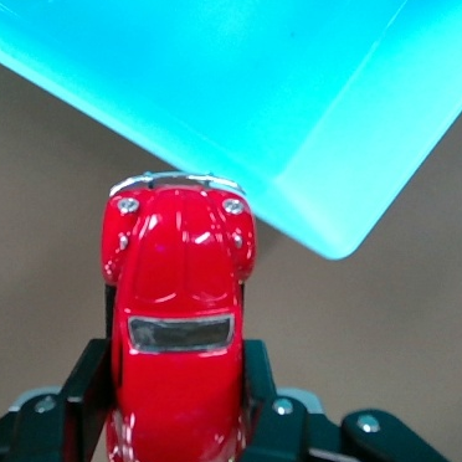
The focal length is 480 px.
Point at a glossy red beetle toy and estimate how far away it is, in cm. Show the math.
Pixel: (178, 230)
Opposite edges: (109, 329), (241, 329)
Apparent span = 241 − 109 = 132 px
True span ≈ 3.7 cm
Depth = focal length × true span / apparent span = 480 × 3.7 / 132 = 13.5 cm
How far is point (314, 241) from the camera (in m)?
0.238
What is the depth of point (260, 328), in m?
0.380
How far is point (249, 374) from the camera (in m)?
0.134
